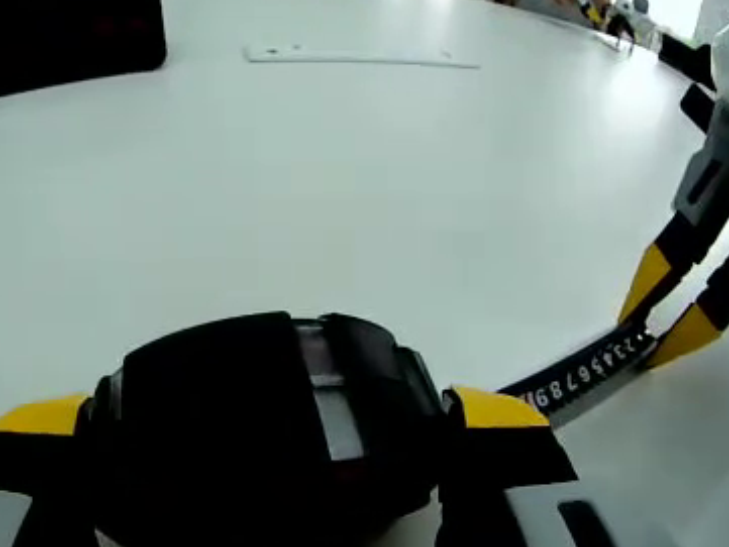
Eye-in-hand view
How far away does point (1, 376) sit from the point where this was shot, in centimetres? Tell me briefly.
About 13 centimetres from the camera.
How far away does point (99, 362) sit from the point where this was shot, in centimetres? Tell me briefly.
About 15 centimetres from the camera.
How far away does point (257, 196) sit from the point where this was shot, in centimetres? Tell me briefly.
About 24 centimetres from the camera.
